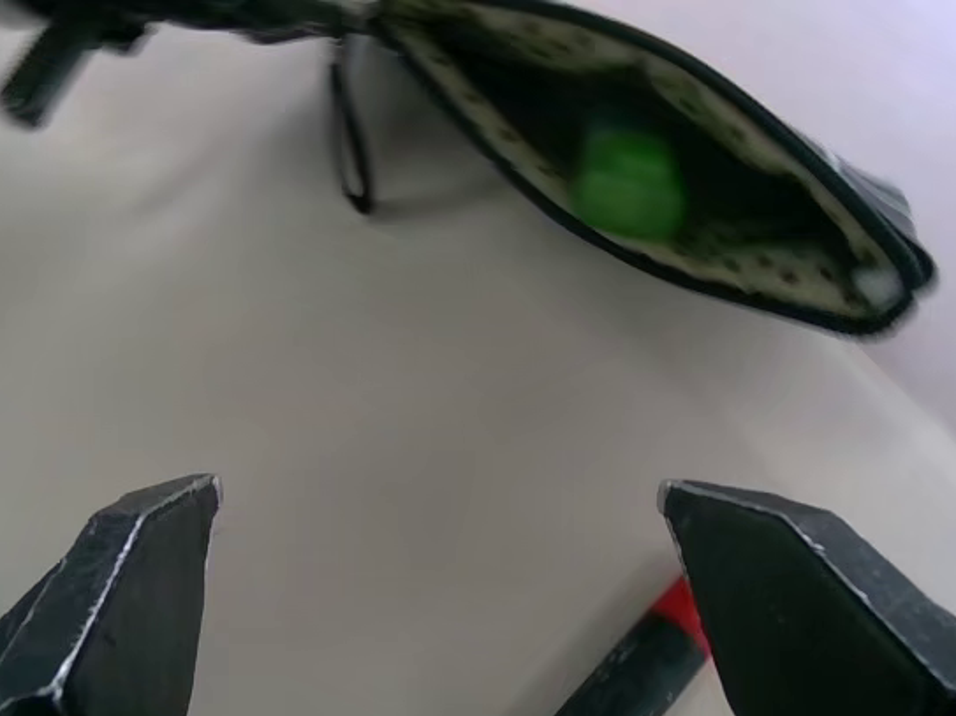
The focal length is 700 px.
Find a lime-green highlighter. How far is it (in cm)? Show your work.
Position in the image: (629, 176)
Endpoints: (619, 238), (642, 130)
Size in pixels = √((642 - 619)² + (238 - 130)²) = 110 px
Physical size ≈ 3.0 cm
Distance from the camera = focal length · physical size / size in pixels = 700 · 3.0 / 110 = 19.1 cm
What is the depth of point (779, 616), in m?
0.074
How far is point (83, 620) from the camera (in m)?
0.062
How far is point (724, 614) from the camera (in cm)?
8.5
